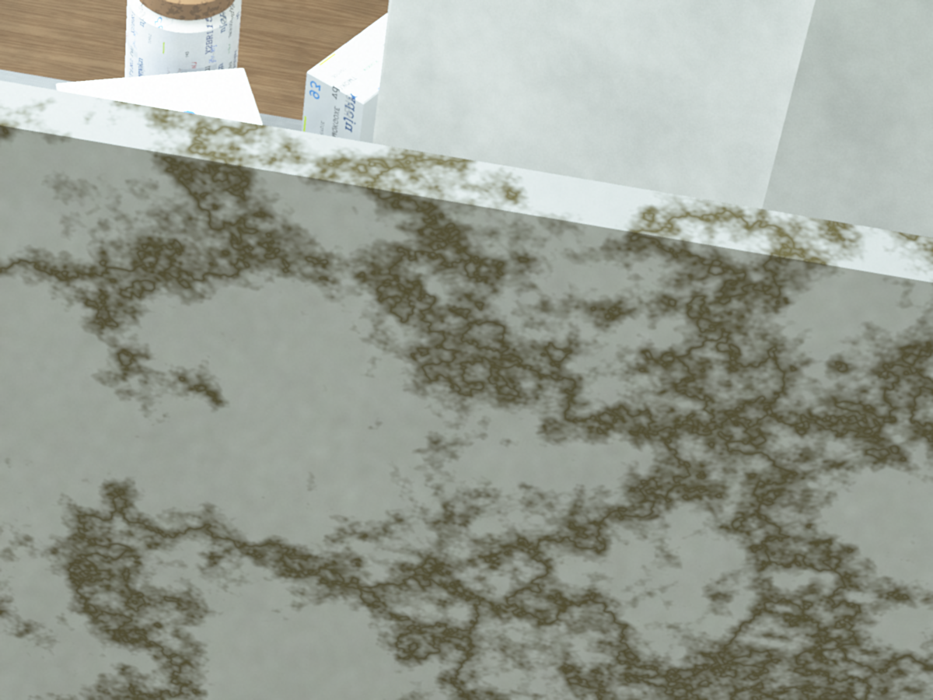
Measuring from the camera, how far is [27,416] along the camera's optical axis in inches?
34.05

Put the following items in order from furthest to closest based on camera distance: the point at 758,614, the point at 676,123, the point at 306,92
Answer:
the point at 306,92, the point at 676,123, the point at 758,614

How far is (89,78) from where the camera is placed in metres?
2.62

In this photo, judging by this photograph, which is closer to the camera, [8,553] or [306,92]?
[8,553]

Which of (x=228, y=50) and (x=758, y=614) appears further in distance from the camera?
(x=228, y=50)

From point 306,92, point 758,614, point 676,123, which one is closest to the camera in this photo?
point 758,614

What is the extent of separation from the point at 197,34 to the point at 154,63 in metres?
0.04

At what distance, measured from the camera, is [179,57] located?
1.52m

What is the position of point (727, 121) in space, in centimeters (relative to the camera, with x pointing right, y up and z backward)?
(11.7, 10.2, -119.3)

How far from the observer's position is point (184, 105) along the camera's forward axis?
1.38 meters

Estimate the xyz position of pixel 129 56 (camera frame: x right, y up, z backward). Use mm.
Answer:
(-195, 170, -1543)

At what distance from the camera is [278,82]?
8.707 feet

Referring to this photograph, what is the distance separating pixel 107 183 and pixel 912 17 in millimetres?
427

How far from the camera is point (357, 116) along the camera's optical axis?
144.2 cm

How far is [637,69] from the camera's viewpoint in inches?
47.64

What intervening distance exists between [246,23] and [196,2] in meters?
1.23

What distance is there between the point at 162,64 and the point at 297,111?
1102 mm

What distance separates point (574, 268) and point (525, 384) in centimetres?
5.2

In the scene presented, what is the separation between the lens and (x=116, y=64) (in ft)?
8.68

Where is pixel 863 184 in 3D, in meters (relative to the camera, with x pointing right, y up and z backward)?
(0.172, 0.072, -1.156)

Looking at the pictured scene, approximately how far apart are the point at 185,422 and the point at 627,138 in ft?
1.42

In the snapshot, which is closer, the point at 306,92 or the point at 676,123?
the point at 676,123

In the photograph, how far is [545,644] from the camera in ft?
2.99
